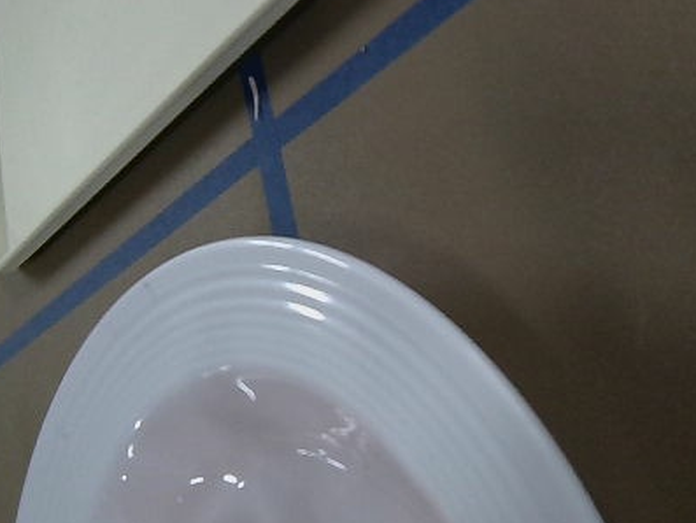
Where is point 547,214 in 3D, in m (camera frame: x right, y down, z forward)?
(0.043, -0.010, 0.173)

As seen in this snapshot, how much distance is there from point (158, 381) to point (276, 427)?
0.126 ft

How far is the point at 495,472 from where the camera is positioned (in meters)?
0.136

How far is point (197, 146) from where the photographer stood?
27.2 cm

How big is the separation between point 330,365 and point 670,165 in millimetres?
78

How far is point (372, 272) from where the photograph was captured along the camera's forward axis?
158 mm

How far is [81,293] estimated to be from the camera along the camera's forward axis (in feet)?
1.054

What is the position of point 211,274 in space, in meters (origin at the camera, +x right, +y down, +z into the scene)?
(-0.033, 0.003, 0.196)

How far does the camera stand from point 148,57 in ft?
0.972

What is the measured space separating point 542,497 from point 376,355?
0.143 feet

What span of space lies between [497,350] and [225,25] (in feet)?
0.477

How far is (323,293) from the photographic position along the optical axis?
0.552 feet

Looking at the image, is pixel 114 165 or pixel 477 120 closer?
pixel 477 120

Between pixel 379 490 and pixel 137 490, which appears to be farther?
pixel 137 490

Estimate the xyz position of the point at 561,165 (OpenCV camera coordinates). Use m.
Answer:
(0.045, -0.020, 0.171)

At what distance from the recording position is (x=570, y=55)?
17.3cm

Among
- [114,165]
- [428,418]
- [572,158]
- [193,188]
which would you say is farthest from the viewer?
[114,165]

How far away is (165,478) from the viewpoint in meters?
0.225

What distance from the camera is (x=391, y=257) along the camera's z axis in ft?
0.670

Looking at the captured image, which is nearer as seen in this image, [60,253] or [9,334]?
[60,253]

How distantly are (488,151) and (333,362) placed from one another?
2.39 inches

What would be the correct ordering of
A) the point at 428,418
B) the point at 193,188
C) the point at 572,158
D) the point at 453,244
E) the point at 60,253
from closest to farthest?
the point at 428,418, the point at 572,158, the point at 453,244, the point at 193,188, the point at 60,253
